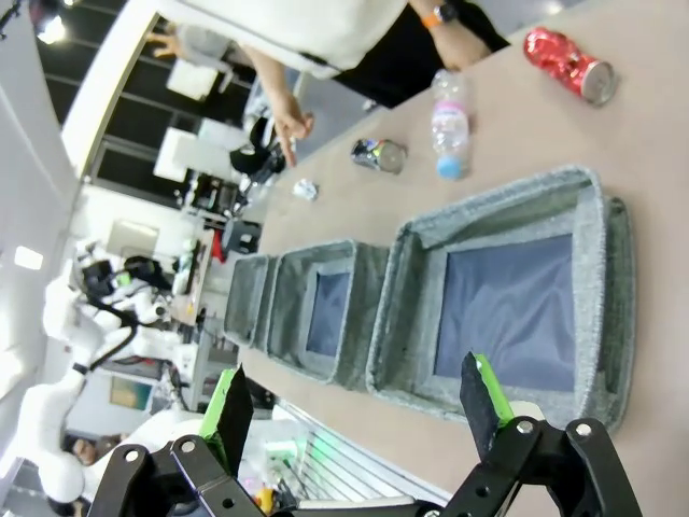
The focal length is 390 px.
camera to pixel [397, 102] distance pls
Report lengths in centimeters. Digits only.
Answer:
84.2
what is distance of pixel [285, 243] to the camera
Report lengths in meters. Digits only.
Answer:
1.023
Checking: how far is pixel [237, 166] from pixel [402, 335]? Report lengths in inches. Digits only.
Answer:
63.6
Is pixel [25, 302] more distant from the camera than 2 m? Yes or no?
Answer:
Yes.
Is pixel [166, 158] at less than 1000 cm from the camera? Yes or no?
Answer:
Yes.
